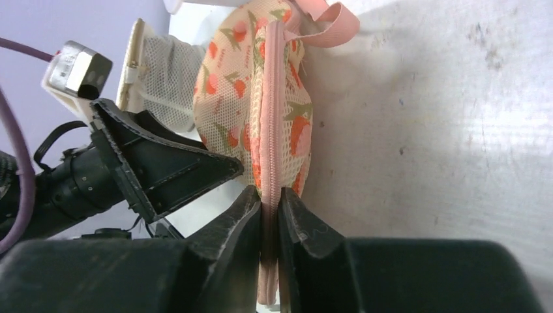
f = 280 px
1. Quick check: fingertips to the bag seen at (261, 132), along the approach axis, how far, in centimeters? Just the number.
0.5
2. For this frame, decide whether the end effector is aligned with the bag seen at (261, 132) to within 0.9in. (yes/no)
no
